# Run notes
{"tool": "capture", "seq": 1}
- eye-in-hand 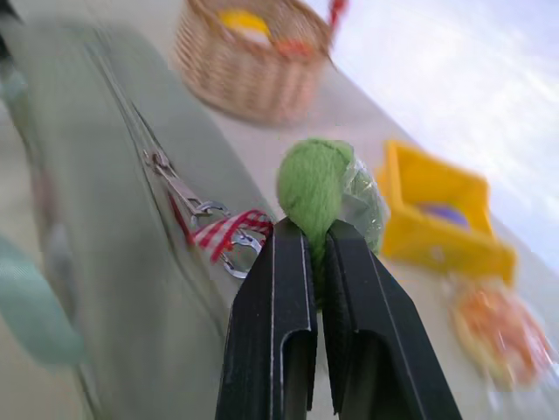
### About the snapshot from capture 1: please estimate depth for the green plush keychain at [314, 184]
~86 mm

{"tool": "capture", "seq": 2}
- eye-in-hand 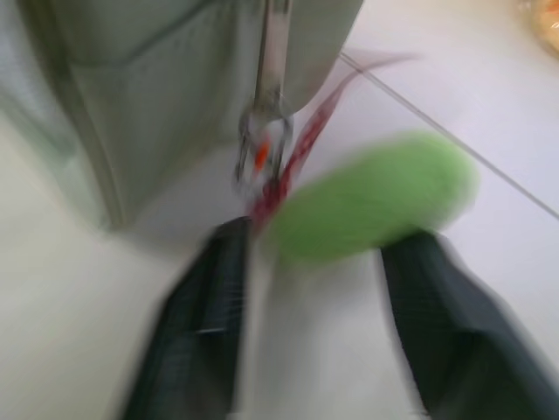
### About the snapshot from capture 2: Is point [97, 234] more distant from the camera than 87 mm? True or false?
true

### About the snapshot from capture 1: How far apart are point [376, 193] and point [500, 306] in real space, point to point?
~295 mm

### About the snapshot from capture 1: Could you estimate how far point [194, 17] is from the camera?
~354 mm

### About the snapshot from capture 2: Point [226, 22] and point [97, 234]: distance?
~76 mm

